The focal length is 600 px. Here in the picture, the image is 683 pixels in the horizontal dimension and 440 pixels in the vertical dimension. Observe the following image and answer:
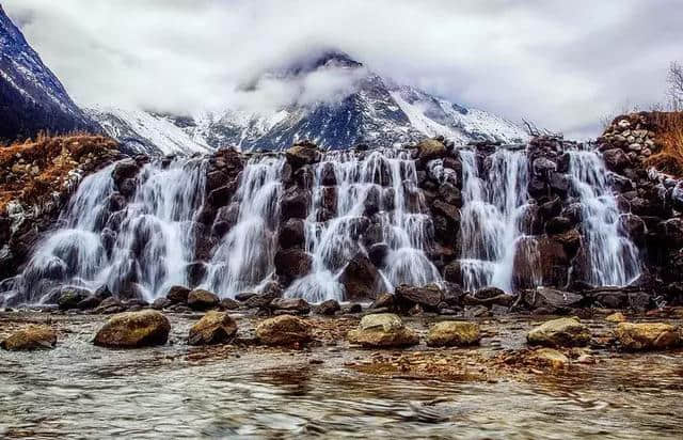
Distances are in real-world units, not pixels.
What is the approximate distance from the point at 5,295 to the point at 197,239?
7.90 meters

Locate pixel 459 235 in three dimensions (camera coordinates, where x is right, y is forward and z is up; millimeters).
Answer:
(4940, 25328, -648)

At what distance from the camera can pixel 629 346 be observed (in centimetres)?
992

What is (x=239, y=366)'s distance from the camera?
8516 mm

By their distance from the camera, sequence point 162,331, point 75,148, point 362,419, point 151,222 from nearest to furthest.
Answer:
point 362,419 < point 162,331 < point 151,222 < point 75,148

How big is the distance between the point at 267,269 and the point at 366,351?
15373 mm

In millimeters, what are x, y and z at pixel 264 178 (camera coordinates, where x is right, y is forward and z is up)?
(-3719, 29062, 1975)

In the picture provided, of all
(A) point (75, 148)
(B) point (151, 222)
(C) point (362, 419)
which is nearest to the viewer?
(C) point (362, 419)

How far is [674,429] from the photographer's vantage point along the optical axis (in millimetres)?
4906

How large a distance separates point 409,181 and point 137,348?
60.4 ft

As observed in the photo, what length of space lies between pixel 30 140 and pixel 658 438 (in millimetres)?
37089

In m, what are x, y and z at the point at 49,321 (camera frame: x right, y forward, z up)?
(-7.79, 16.14, -2.72)

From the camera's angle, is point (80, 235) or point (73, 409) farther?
point (80, 235)

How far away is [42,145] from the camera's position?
33.2 metres

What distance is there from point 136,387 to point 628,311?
51.4 feet

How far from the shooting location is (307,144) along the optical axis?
3047 centimetres

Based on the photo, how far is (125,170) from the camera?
3072 cm

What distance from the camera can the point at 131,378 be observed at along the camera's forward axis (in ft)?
24.5

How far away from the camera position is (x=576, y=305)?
61.2 feet

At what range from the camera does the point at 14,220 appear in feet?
94.3

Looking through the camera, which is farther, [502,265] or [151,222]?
[151,222]

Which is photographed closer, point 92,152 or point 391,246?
point 391,246

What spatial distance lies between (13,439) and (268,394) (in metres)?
2.61
